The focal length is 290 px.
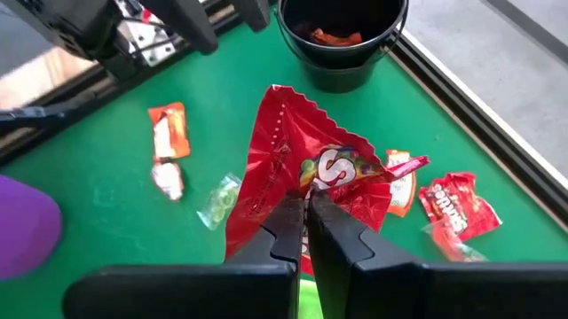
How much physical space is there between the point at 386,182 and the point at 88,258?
43.5 cm

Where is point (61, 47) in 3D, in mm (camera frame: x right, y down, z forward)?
(-309, -155, 399)

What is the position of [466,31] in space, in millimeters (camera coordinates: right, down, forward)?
(883, -608, 1367)

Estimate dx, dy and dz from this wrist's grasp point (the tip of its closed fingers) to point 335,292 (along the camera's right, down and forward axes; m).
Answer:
(0.002, 0.015, -0.039)

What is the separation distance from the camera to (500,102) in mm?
1222

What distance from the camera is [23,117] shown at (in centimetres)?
42.5

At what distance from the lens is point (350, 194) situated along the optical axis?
0.12 metres

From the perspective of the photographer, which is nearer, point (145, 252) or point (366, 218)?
point (366, 218)

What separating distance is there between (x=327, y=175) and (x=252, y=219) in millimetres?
36

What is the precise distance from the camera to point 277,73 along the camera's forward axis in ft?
1.48

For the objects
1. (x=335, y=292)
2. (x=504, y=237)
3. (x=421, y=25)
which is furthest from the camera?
(x=421, y=25)

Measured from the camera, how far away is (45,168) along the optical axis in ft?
1.49

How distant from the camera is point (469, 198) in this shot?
0.34 m

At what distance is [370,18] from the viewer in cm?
40.9

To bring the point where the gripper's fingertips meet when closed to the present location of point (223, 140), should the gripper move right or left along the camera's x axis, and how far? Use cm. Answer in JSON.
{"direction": "left", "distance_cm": 9.8}

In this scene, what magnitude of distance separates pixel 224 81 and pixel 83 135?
0.25 meters

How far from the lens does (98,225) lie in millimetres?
408

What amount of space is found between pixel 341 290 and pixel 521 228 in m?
0.37

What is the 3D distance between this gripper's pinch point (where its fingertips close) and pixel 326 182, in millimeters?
11

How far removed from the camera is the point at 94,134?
1.516ft

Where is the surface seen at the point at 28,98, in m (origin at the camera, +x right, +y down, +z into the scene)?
(-0.456, -0.107, 0.513)

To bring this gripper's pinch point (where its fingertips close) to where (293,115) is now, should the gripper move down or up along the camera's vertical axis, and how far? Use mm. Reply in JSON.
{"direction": "up", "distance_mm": 35}

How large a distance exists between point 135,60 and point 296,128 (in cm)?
45.1

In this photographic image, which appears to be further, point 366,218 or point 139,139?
point 139,139

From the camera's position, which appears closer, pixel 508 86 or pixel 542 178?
pixel 542 178

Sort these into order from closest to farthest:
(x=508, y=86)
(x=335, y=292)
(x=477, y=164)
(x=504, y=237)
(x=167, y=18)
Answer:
1. (x=335, y=292)
2. (x=167, y=18)
3. (x=504, y=237)
4. (x=477, y=164)
5. (x=508, y=86)

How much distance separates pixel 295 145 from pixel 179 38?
17.88 inches
